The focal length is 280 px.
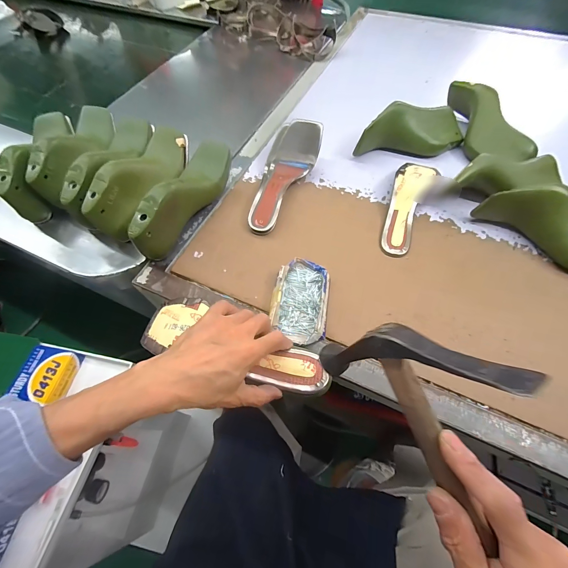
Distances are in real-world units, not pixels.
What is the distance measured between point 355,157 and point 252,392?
50.7cm

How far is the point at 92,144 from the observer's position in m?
0.563

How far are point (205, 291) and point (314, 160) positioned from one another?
1.045 feet

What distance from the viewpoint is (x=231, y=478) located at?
0.479 metres

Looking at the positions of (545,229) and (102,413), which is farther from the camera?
(545,229)

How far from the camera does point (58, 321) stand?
116.7cm

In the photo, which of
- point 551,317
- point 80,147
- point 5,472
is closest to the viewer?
point 5,472

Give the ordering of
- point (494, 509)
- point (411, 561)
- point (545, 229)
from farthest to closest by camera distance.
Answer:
point (545, 229) > point (411, 561) > point (494, 509)

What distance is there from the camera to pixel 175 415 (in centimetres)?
82.9

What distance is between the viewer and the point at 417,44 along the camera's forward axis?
823 millimetres

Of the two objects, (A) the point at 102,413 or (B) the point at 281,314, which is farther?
(B) the point at 281,314

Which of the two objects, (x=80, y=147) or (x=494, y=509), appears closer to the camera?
(x=494, y=509)

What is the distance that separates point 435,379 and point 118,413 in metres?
0.362

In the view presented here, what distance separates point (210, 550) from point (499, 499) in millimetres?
420

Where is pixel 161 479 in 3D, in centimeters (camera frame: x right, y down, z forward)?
(-33.2, 53.1, 76.9)

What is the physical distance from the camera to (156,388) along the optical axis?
24.2cm

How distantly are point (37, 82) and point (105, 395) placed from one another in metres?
1.160

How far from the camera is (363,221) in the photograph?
50.2cm

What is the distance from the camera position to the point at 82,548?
56.7 cm

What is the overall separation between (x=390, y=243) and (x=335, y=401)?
0.565m

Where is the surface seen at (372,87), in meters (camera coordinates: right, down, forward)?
(0.220, -0.488, 0.706)

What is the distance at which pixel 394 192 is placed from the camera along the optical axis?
50.3 centimetres

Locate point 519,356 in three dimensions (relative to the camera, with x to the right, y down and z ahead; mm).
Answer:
(314, 97, 379)
